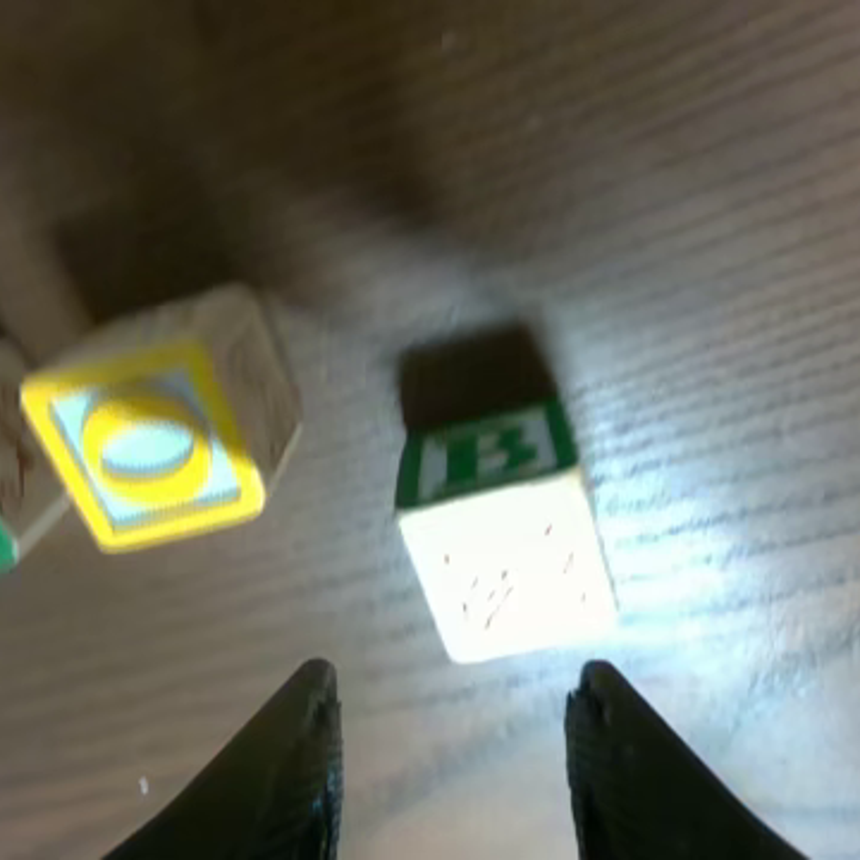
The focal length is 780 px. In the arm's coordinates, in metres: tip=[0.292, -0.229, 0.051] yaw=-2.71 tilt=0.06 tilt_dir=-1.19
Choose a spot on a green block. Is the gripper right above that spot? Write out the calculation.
Green block: at (493, 452)
Spot straight below the gripper: (441, 565)
Gap right in the picture ≈ 0.009 m
Gap up in the picture ≈ 0.015 m
Picture right, in the arm's axes = (cos(yaw), sin(yaw)) = (cos(-2.71), sin(-2.71)) = (-0.908, -0.418)
Picture up, in the arm's axes = (-sin(yaw), cos(yaw)) = (0.418, -0.908)
Move = gap right × picture right + gap up × picture up = 0.009 × (-0.908, -0.418) + 0.015 × (0.418, -0.908) = (-0.002, -0.017) m
New position = tip + move = (0.292, -0.229) + (-0.002, -0.017) = (0.290, -0.246) m
Length of the move = √((-0.002)² + (-0.017)²) = 0.017 m
Lined up (within 0.02 m)? 0.017 < 0.02, so yes
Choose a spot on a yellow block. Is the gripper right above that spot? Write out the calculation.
Yellow block: at (132, 419)
Spot straight below the gripper: (441, 565)
Gap right in the picture ≈ -0.046 m
Gap up in the picture ≈ 0.025 m
Picture right, in the arm's axes = (cos(yaw), sin(yaw)) = (cos(-2.71), sin(-2.71)) = (-0.908, -0.418)
Picture up, in the arm's axes = (-sin(yaw), cos(yaw)) = (0.418, -0.908)
Move = gap right × picture right + gap up × picture up = -0.046 × (-0.908, -0.418) + 0.025 × (0.418, -0.908) = (0.052, -0.003) m
New position = tip + move = (0.292, -0.229) + (0.052, -0.003) = (0.344, -0.232) m
Length of the move = √(0.052² + (-0.003)²) = 0.052 m
Lined up (within 0.02 m)? 0.052 ≥ 0.02, so no
